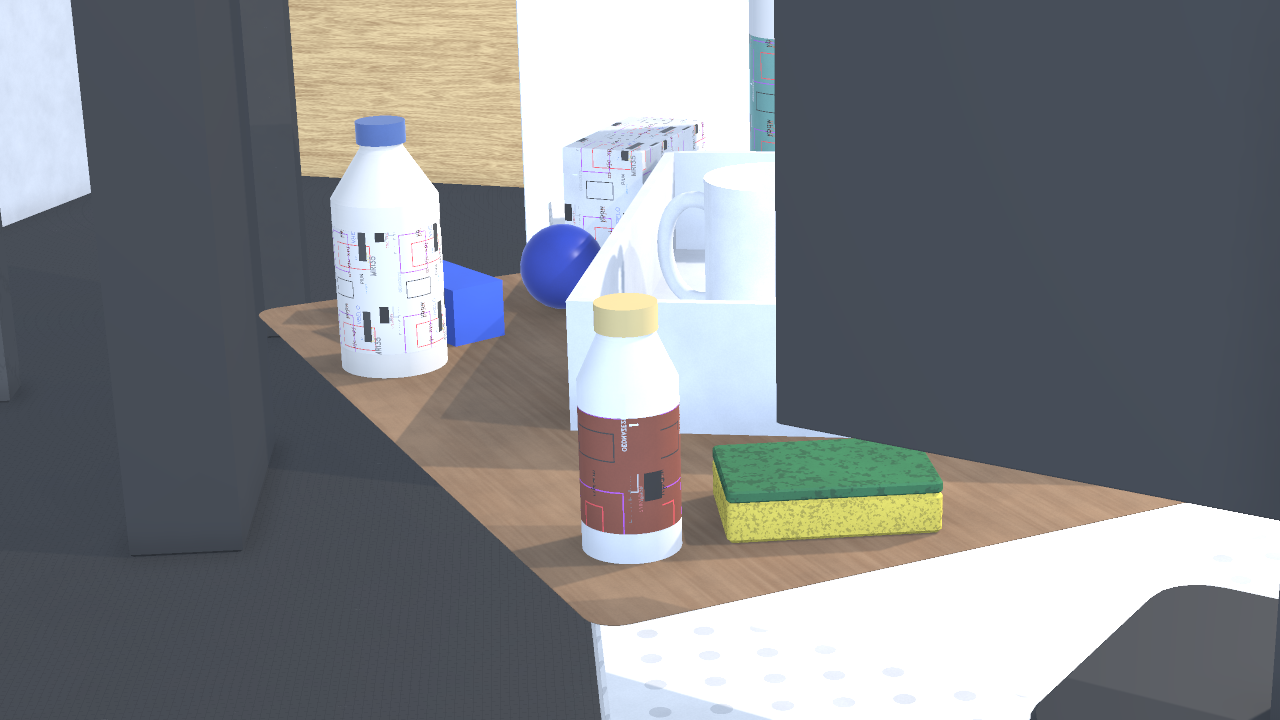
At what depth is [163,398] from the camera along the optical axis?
8.375 ft

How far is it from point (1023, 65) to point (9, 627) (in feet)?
6.205

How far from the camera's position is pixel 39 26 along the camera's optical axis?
173.84 inches

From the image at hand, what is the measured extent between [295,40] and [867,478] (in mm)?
3845

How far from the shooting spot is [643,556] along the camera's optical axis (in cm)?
97.4

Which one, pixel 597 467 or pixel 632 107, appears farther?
pixel 632 107

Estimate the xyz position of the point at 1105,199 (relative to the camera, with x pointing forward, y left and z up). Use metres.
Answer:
(0.799, -0.179, 0.062)

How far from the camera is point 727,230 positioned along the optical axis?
1222 mm

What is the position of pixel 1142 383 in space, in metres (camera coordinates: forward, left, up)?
(0.811, -0.196, -0.009)

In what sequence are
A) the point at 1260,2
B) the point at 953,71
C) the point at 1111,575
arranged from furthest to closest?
the point at 1111,575 > the point at 953,71 > the point at 1260,2

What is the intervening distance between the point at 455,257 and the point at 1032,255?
3.231 metres

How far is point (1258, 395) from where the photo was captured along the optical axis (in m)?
0.785

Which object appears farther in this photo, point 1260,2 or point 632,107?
point 632,107

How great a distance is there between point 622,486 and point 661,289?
471 millimetres

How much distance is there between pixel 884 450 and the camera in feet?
3.400

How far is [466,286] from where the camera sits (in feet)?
4.309

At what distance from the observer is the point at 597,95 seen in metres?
2.621

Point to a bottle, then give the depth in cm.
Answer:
(629,436), 95.5 cm
